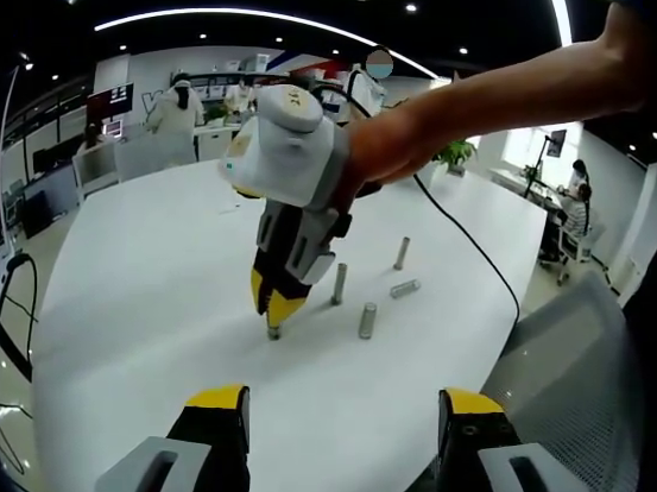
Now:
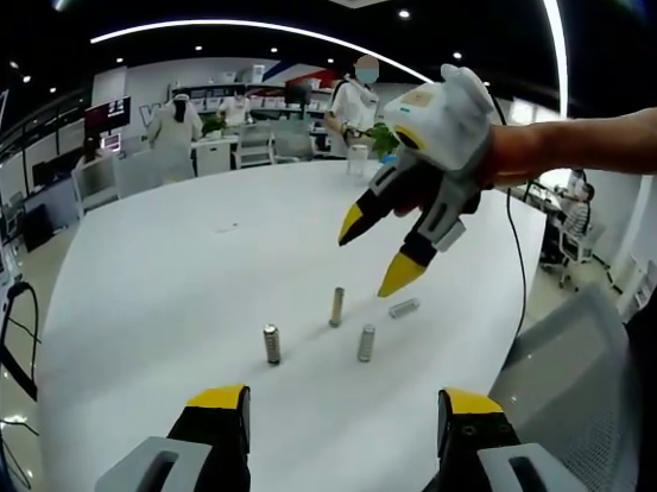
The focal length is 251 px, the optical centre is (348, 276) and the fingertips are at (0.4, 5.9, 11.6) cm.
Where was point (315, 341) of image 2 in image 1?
[316, 318]
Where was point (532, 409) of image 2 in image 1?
[528, 394]
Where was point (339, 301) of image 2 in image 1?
[341, 279]
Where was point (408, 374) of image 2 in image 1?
[408, 354]
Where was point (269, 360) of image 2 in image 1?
[269, 336]
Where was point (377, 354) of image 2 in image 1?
[378, 332]
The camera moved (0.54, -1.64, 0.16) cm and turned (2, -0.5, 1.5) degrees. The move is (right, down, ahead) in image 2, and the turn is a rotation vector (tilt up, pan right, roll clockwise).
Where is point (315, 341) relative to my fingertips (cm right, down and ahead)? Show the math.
Match in image 1: (316, 318)
Lens distortion: too large to triangulate
Depth ~ 30.4 cm
Right of the camera ~ -4.2 cm
Down from the camera ~ 8.1 cm
From the fingertips = (right, down, depth) - fingertips = (-4.2, 8.1, 30.4) - (0.4, 5.9, 11.6) = (-4.6, 2.2, 18.8) cm
Is that point where the fingertips would close? no
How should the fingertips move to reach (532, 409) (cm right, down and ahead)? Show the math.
Match in image 1: (528, 394)
Lens distortion: too large to triangulate
Depth ~ 21.5 cm
Right of the camera ~ 22.7 cm
Down from the camera ~ 16.4 cm
From the fingertips = (right, down, depth) - fingertips = (22.7, 16.4, 21.5) - (0.4, 5.9, 11.6) = (22.3, 10.5, 9.9) cm
Is that point where the fingertips would close? no
